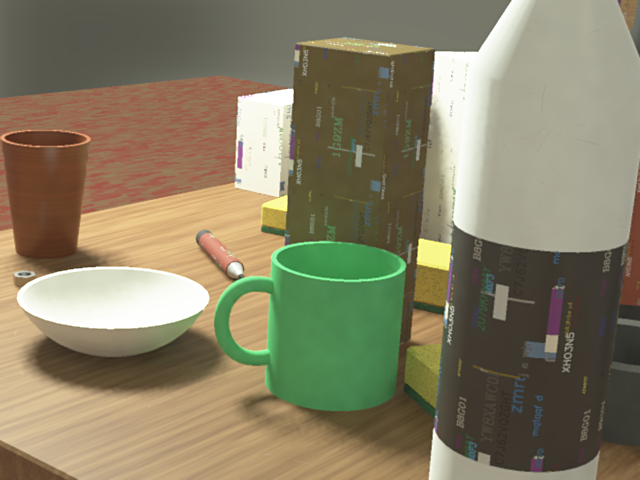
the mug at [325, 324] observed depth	72.4 centimeters
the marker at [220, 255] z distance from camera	100.2 centimeters
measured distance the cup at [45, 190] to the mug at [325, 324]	36.3 centimeters
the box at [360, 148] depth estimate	78.5 centimeters
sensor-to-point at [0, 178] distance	436.2 centimeters
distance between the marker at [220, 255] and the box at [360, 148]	25.5 centimeters
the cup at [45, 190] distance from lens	98.4 centimeters
